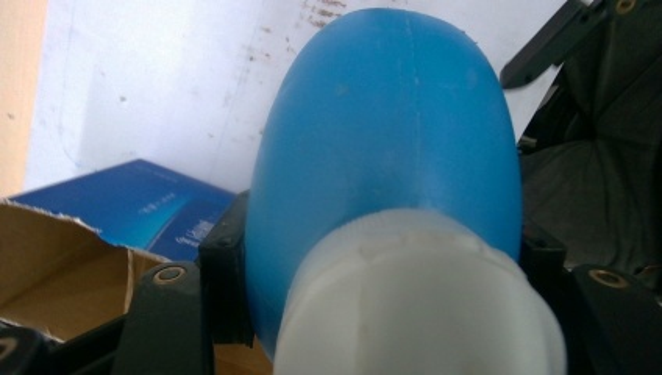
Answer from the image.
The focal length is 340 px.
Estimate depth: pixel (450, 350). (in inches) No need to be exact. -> Roughly 2 inches
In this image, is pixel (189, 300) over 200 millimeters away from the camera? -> No
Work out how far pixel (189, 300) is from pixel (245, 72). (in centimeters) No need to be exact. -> Roughly 32 centimeters
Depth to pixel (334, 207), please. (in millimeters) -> Roughly 75 millimeters
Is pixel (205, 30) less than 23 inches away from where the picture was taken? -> Yes
